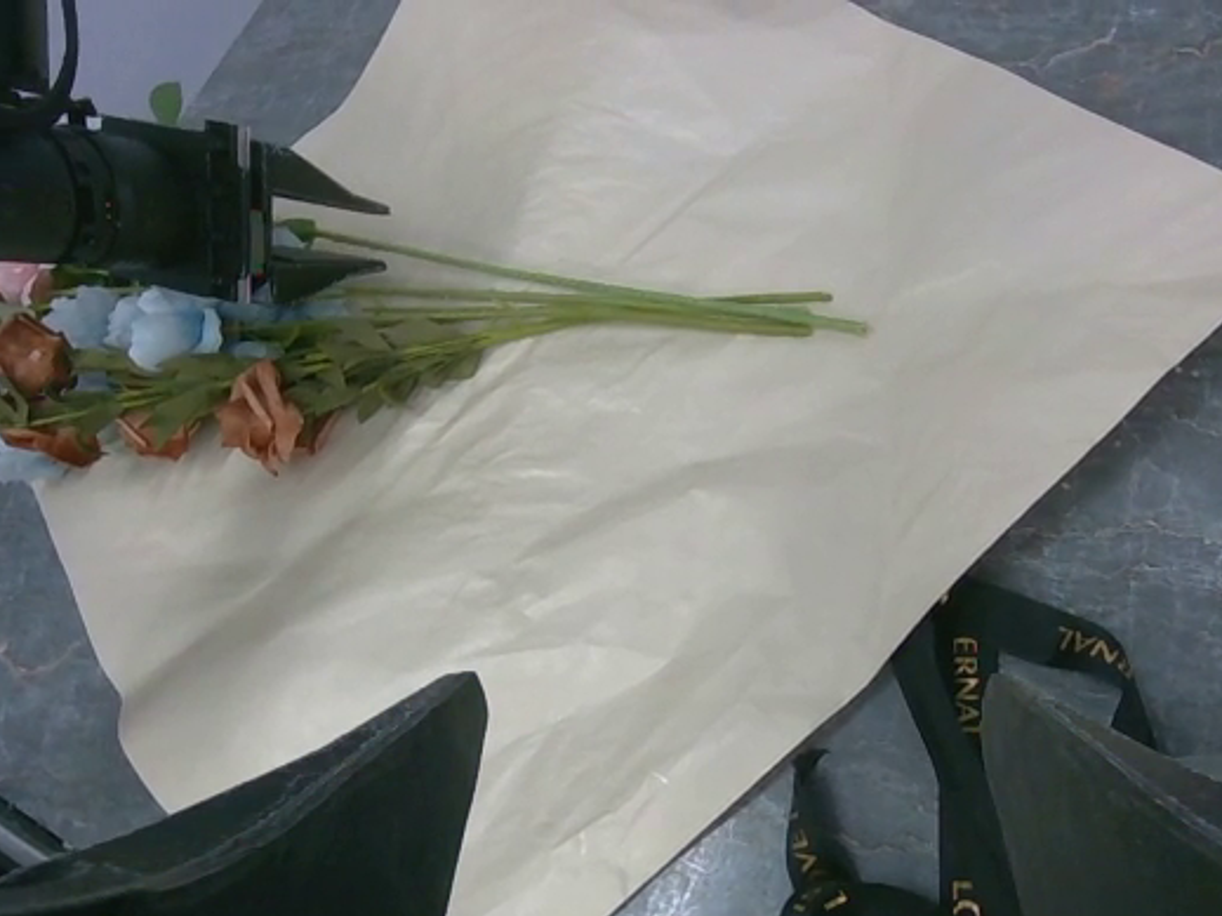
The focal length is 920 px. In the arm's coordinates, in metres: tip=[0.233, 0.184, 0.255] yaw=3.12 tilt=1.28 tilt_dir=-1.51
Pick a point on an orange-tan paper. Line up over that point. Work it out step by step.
Orange-tan paper: pixel (676, 535)
Where the gripper would land: (901, 849)
Gap right in the picture ≈ -0.094 m
Gap up in the picture ≈ 0.145 m
Picture right, in the arm's axes = (cos(yaw), sin(yaw)) = (cos(3.12), sin(3.12)) = (-1.000, 0.022)
Picture up, in the arm's axes = (-sin(yaw), cos(yaw)) = (-0.022, -1.000)
Move = gap right × picture right + gap up × picture up = -0.094 × (-1.000, 0.022) + 0.145 × (-0.022, -1.000) = (0.091, -0.147) m
New position = tip + move = (0.233, 0.184) + (0.091, -0.147) = (0.324, 0.037) m
Length of the move = √(0.091² + (-0.147)²) = 0.173 m
Lined up before the move (within 0.02 m)? 0.173 ≥ 0.02, so no
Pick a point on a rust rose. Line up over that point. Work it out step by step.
Rust rose: pixel (262, 422)
Where the gripper would land: (901, 849)
Gap right in the picture ≈ -0.303 m
Gap up in the picture ≈ 0.214 m
Picture right, in the arm's axes = (cos(yaw), sin(yaw)) = (cos(3.12), sin(3.12)) = (-1.000, 0.022)
Picture up, in the arm's axes = (-sin(yaw), cos(yaw)) = (-0.022, -1.000)
Move = gap right × picture right + gap up × picture up = -0.303 × (-1.000, 0.022) + 0.214 × (-0.022, -1.000) = (0.298, -0.221) m
New position = tip + move = (0.233, 0.184) + (0.298, -0.221) = (0.531, -0.037) m
Length of the move = √(0.298² + (-0.221)²) = 0.371 m
Lined up before the move (within 0.02 m)? 0.371 ≥ 0.02, so no
